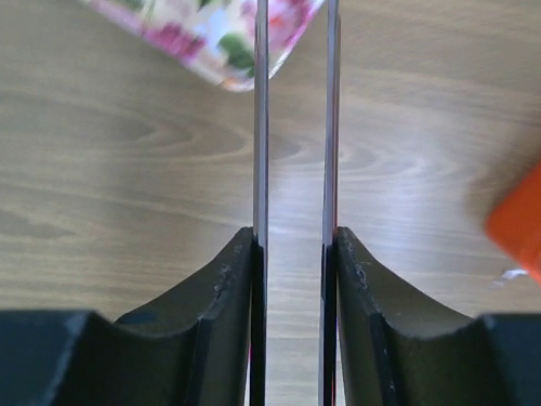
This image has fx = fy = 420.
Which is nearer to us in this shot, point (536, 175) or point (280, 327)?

point (536, 175)

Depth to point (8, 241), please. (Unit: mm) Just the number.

288

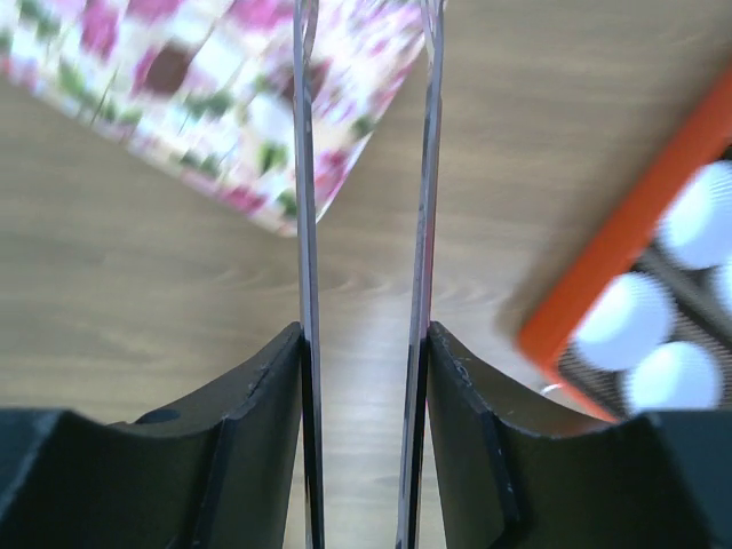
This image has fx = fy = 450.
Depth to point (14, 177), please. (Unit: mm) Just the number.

331

